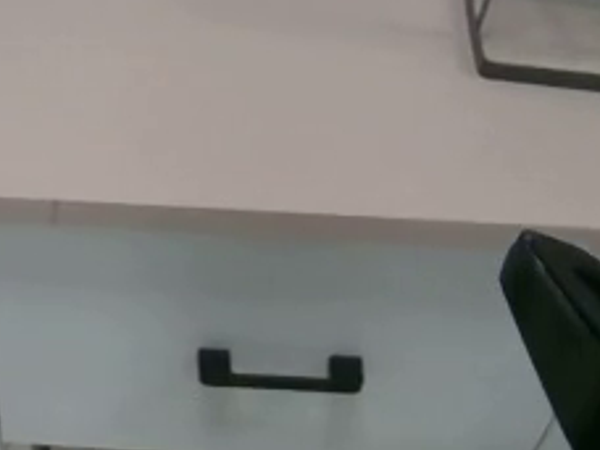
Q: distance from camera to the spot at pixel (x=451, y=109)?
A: roughly 22.2 in
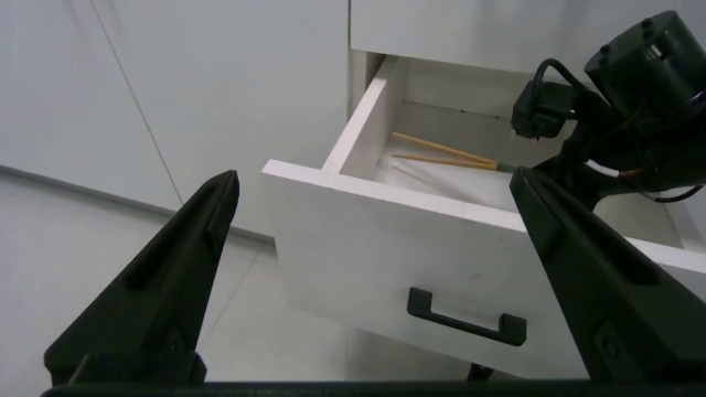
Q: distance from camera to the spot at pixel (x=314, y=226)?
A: roughly 12.5 in
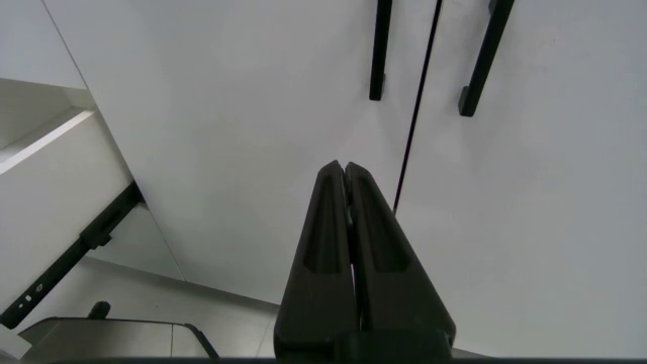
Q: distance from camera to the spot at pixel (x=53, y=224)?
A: roughly 16.5 in
